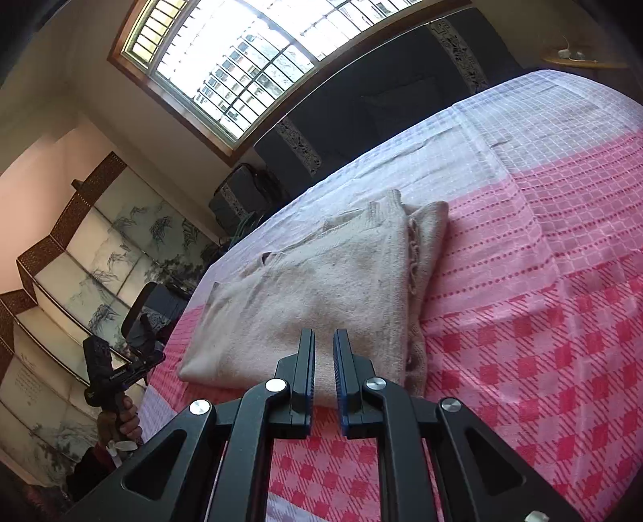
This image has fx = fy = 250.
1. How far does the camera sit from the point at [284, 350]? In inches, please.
8.5
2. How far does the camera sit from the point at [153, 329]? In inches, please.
55.7
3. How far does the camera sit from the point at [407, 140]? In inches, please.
15.3
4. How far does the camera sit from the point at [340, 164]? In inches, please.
48.9
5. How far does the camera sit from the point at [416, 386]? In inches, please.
5.2
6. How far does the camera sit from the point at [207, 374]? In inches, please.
11.5
